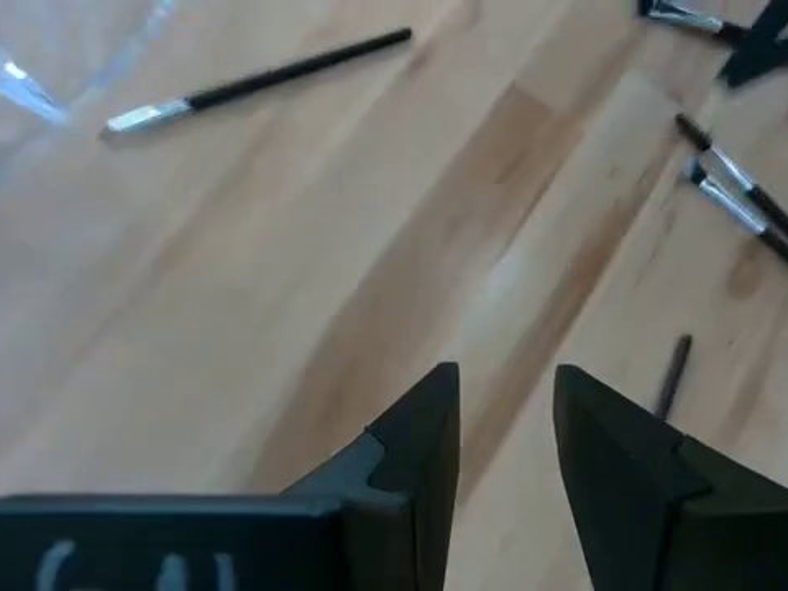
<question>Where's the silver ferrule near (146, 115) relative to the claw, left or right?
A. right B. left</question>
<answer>B</answer>
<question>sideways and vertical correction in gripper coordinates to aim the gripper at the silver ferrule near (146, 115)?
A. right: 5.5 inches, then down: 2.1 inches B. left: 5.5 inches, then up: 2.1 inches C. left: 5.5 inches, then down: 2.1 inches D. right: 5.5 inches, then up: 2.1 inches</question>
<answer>B</answer>
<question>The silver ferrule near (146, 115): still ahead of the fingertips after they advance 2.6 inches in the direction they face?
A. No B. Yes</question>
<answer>B</answer>
